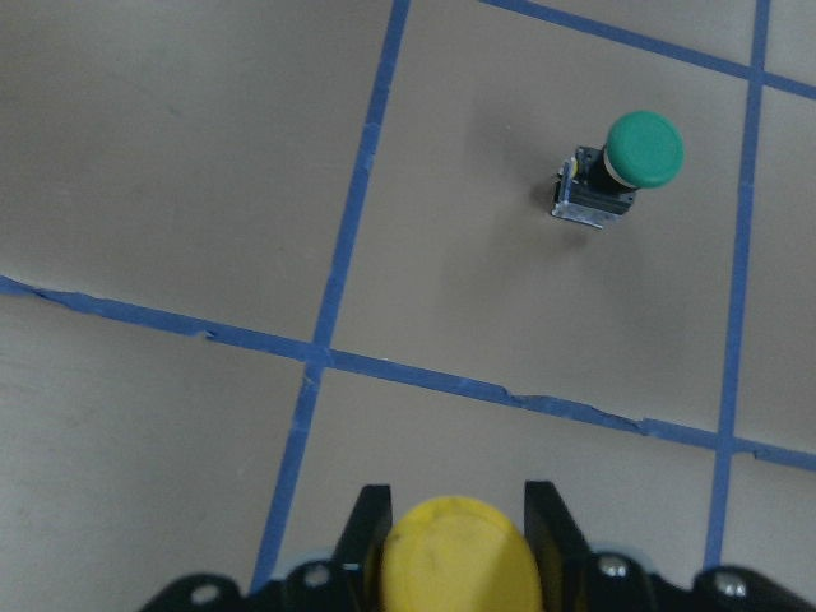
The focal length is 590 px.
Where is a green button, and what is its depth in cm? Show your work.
Pixel: (644, 143)
Opposite edges: (607, 149), (682, 149)
Size in the image = 682 - 607 = 75 px
Physical size ≈ 3.7 cm
Distance from the camera = focal length · physical size / size in the image = 590 · 3.7 / 75 = 29.1 cm
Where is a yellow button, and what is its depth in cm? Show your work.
Pixel: (454, 557)
Opposite edges: (384, 554), (531, 554)
Size in the image = 531 - 384 = 147 px
Physical size ≈ 3.3 cm
Distance from the camera = focal length · physical size / size in the image = 590 · 3.3 / 147 = 13.2 cm
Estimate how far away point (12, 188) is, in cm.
31.0
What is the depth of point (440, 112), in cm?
34.9
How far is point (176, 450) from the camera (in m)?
0.300
